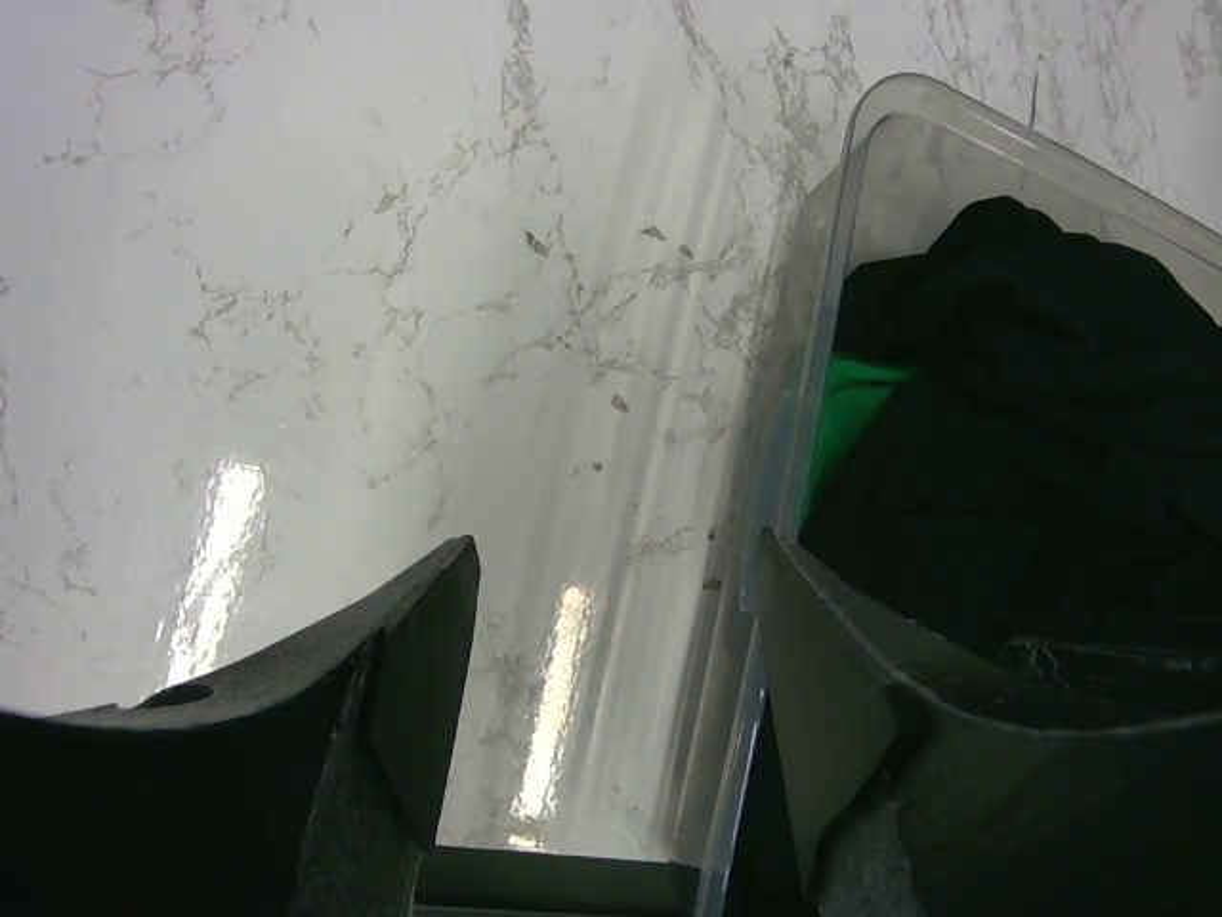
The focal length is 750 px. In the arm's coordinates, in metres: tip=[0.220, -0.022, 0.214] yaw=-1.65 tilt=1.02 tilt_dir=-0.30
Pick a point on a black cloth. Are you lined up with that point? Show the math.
Black cloth: pixel (1033, 488)
Going straight down, the gripper lands at: (462, 547)
Error right in the picture ≈ 0.256 m
Error up in the picture ≈ 0.027 m
Picture right, in the arm's axes = (cos(yaw), sin(yaw)) = (cos(-1.65), sin(-1.65)) = (-0.079, -0.997)
Picture up, in the arm's axes = (-sin(yaw), cos(yaw)) = (0.997, -0.079)
Move = error right * picture right + error up * picture up = 0.256 * (-0.079, -0.997) + 0.027 * (0.997, -0.079) = (0.007, -0.257) m
Target = tip + move = (0.220, -0.022) + (0.007, -0.257) = (0.227, -0.279) m
Length of the move = sqrt(0.007^2 + (-0.257)^2) = 0.257 m
Lined up (within 0.02 m)? 0.257 >= 0.02, so no
